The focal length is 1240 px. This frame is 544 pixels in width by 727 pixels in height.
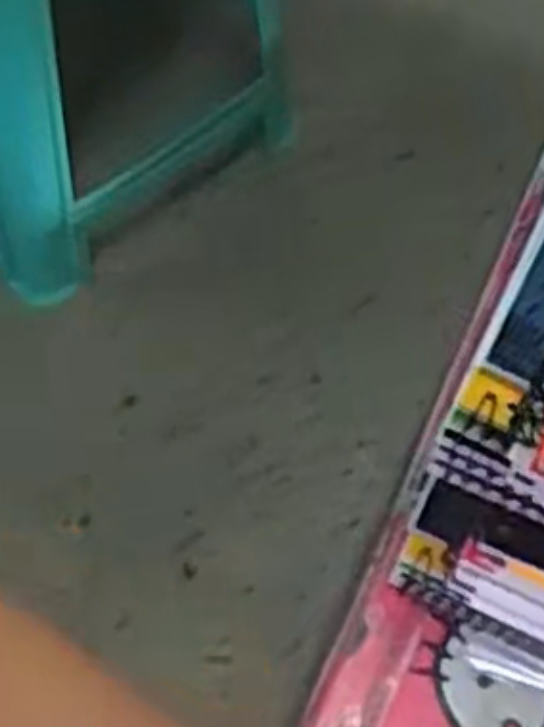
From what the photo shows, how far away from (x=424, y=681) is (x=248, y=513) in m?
0.85

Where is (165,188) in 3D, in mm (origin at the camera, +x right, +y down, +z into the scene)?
(-123, -201, 1425)

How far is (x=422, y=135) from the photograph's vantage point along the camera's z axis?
1511mm

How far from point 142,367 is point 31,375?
0.415 feet

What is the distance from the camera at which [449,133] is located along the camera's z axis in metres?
1.50

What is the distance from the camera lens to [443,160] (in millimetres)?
1508

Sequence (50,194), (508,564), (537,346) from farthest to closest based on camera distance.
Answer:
1. (50,194)
2. (508,564)
3. (537,346)

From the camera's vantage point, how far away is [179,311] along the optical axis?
1.45m

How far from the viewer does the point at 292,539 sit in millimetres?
1322

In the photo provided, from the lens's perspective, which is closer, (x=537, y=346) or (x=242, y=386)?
(x=537, y=346)

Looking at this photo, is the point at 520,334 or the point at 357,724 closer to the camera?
the point at 520,334

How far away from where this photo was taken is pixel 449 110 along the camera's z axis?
147.8 cm

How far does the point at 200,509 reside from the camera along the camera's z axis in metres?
1.30

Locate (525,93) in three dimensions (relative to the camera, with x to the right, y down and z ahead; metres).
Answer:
(0.292, -0.312, 1.446)

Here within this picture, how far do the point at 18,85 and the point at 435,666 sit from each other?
847 millimetres

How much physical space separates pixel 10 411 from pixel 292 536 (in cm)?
33.5

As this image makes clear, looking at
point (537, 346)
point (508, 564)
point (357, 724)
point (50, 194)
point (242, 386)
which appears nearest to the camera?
point (537, 346)

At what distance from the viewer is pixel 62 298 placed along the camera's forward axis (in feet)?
4.62

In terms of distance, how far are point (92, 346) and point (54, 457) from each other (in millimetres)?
156

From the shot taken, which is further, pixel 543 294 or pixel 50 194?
pixel 50 194

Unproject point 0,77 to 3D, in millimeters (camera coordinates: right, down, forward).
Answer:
(-257, -271, 1164)

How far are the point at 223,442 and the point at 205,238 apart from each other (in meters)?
0.25

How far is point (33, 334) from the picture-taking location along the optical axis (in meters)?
1.41
